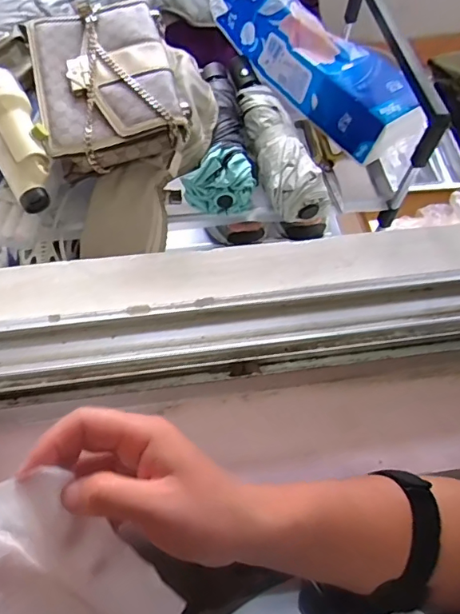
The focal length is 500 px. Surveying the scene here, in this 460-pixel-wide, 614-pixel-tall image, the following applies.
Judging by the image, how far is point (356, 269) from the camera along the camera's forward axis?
56.8cm

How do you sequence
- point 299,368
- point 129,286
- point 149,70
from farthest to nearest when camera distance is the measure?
point 149,70, point 129,286, point 299,368

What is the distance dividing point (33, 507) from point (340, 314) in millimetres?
329

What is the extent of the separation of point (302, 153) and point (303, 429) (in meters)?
0.332

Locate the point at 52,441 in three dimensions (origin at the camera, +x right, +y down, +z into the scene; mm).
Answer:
(-94, 71, 253)

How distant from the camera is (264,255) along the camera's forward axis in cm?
56.5

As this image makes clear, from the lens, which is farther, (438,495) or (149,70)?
(149,70)

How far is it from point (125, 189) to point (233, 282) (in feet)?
0.593

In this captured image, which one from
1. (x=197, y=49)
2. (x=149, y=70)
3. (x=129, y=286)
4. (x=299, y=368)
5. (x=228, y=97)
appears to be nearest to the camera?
(x=299, y=368)

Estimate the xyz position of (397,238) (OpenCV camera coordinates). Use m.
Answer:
(0.186, -0.075, 0.578)

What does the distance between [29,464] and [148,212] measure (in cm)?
39.8

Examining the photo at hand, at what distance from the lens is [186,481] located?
0.252m

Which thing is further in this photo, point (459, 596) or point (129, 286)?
point (129, 286)

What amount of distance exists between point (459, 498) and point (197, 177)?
0.423 m

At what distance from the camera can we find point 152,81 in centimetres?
57.5

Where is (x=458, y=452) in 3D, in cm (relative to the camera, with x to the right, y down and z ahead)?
(21.0, 13.5, 46.8)

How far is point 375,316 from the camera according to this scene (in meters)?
0.484

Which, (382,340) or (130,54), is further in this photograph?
(130,54)

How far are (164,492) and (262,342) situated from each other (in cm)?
23.5

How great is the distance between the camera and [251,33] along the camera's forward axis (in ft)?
2.283

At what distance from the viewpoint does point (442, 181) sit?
3.829ft

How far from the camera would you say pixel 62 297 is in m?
0.505

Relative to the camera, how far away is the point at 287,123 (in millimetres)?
650
